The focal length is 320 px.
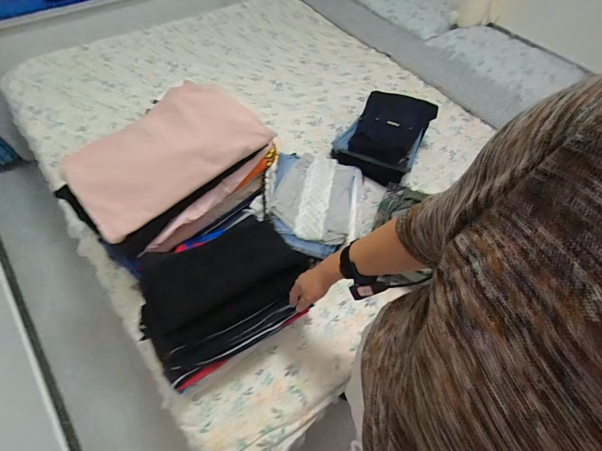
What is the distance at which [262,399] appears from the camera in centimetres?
76.4

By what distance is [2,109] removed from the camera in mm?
1543

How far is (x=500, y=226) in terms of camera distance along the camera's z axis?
207 millimetres

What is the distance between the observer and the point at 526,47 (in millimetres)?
1494

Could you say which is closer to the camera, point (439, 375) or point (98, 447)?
point (439, 375)

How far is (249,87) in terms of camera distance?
1.371 metres

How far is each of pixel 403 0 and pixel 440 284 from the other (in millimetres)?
1944

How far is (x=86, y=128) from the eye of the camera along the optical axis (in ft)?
3.915

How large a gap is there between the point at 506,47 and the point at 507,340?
1799mm

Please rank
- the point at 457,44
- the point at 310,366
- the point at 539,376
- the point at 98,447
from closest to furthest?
1. the point at 539,376
2. the point at 310,366
3. the point at 98,447
4. the point at 457,44

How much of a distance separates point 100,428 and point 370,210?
1.291m

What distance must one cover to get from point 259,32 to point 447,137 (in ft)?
3.394

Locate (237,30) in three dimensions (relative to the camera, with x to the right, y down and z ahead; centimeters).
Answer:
(-31.6, -97.4, 158.3)

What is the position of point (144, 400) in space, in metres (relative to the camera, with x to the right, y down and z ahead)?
(-0.641, 0.720, 1.301)

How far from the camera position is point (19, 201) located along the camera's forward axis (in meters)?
1.638

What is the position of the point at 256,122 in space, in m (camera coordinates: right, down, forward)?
(-0.121, -0.284, 0.868)

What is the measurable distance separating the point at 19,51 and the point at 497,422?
211.4 cm

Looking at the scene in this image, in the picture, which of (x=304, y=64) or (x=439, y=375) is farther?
(x=304, y=64)

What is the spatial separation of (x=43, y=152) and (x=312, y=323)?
3.805 feet

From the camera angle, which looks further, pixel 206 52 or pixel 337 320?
pixel 206 52

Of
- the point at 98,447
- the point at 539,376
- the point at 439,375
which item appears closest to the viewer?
the point at 539,376

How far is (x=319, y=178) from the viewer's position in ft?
3.288

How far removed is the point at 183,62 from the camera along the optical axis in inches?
56.93
